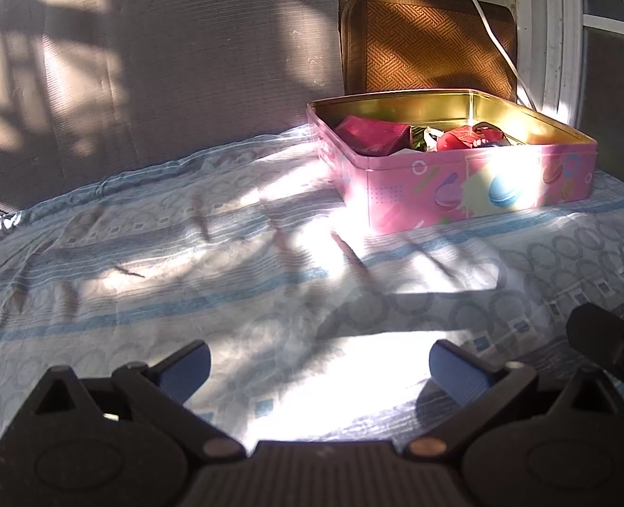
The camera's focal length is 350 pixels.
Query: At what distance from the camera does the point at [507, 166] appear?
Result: 27.8 cm
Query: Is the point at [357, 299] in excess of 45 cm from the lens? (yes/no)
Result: no
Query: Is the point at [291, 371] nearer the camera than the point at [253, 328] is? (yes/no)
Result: yes
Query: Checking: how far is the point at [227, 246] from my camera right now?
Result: 31.1 cm
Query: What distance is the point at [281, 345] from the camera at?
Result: 21.0 cm
